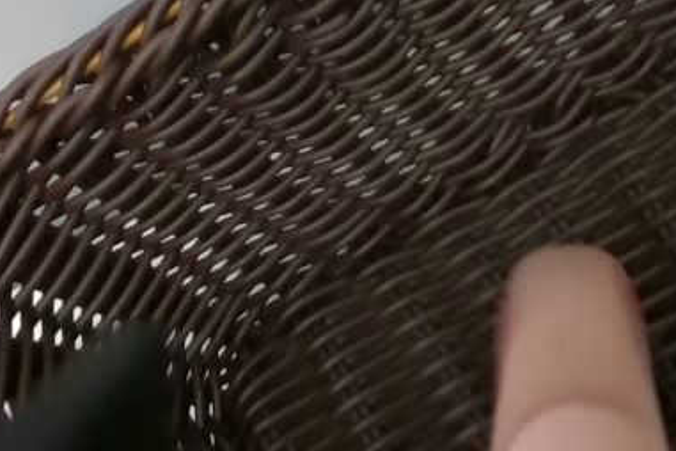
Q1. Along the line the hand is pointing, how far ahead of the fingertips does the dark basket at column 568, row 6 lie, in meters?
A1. 0.134 m.

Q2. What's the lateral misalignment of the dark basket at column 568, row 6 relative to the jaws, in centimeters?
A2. 3.1 cm right.

